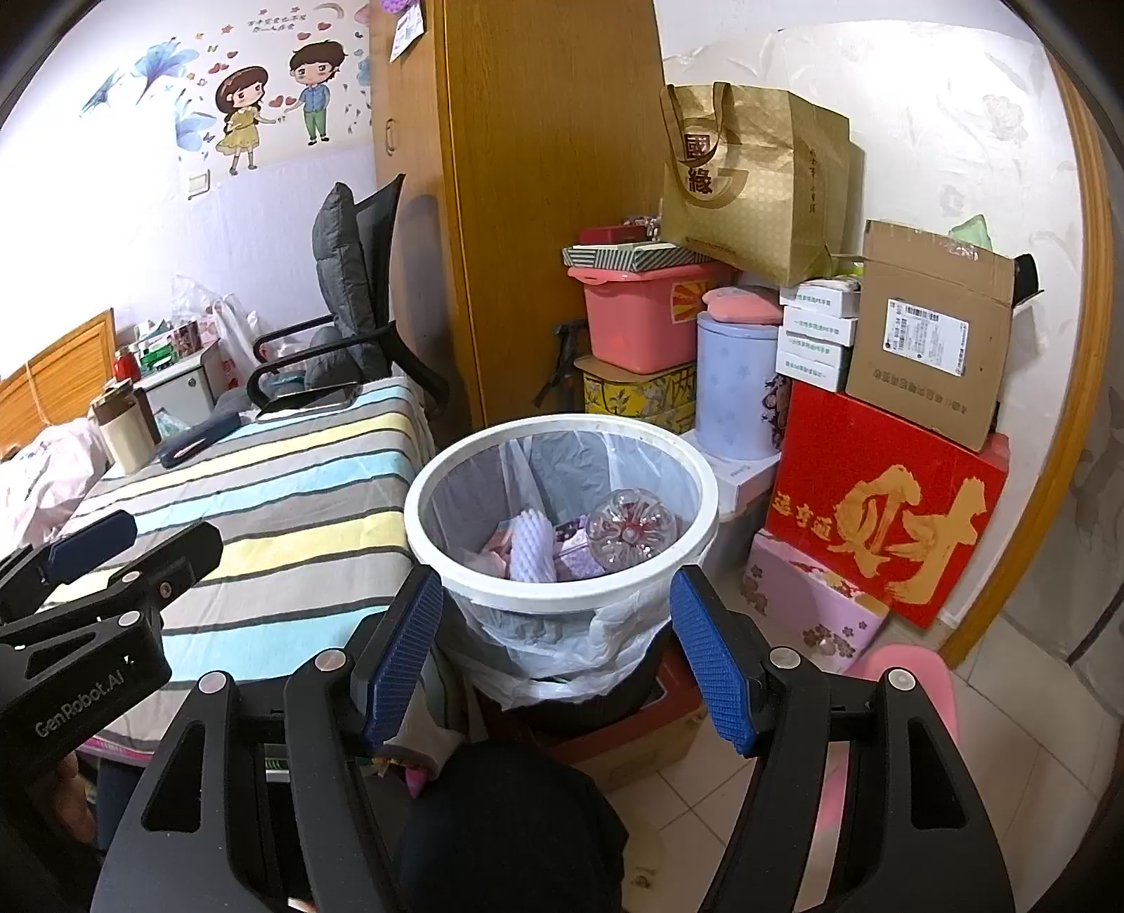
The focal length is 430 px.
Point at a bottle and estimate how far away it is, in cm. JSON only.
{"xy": [633, 527], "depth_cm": 26.2}
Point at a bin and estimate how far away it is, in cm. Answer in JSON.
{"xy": [556, 598], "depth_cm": 22.7}
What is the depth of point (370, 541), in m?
0.286
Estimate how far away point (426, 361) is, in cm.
106.6
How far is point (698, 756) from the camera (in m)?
0.529
